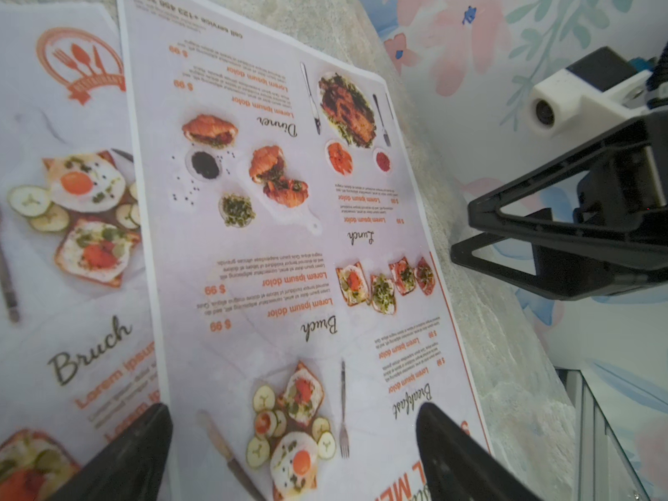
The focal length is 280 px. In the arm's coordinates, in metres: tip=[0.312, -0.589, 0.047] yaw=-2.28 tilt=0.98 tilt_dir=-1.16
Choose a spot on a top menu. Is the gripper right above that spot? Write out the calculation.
Top menu: pixel (309, 347)
Going straight down, the gripper lands at: (253, 405)
Error right in the image ≈ 0.030 m
Error up in the image ≈ 0.023 m
Image right, in the arm's axes = (cos(yaw), sin(yaw)) = (cos(-2.28), sin(-2.28)) = (-0.651, -0.759)
Image up, in the arm's axes = (-sin(yaw), cos(yaw)) = (0.759, -0.651)
Move = error right * image right + error up * image up = 0.030 * (-0.651, -0.759) + 0.023 * (0.759, -0.651) = (-0.002, -0.038) m
New position = tip + move = (0.312, -0.589) + (-0.002, -0.038) = (0.310, -0.627) m
Distance to move = sqrt((-0.002)^2 + (-0.038)^2) = 0.038 m
Lined up (within 0.02 m)? 0.038 >= 0.02, so no
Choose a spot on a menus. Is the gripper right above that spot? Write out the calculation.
Menus: pixel (28, 378)
Going straight down, the gripper lands at: (253, 405)
Error right in the image ≈ -0.076 m
Error up in the image ≈ 0.011 m
Image right, in the arm's axes = (cos(yaw), sin(yaw)) = (cos(-2.28), sin(-2.28)) = (-0.651, -0.759)
Image up, in the arm's axes = (-sin(yaw), cos(yaw)) = (0.759, -0.651)
Move = error right * image right + error up * image up = -0.076 * (-0.651, -0.759) + 0.011 * (0.759, -0.651) = (0.058, 0.051) m
New position = tip + move = (0.312, -0.589) + (0.058, 0.051) = (0.370, -0.538) m
Distance to move = sqrt(0.058^2 + 0.051^2) = 0.077 m
Lined up (within 0.02 m)? 0.077 >= 0.02, so no
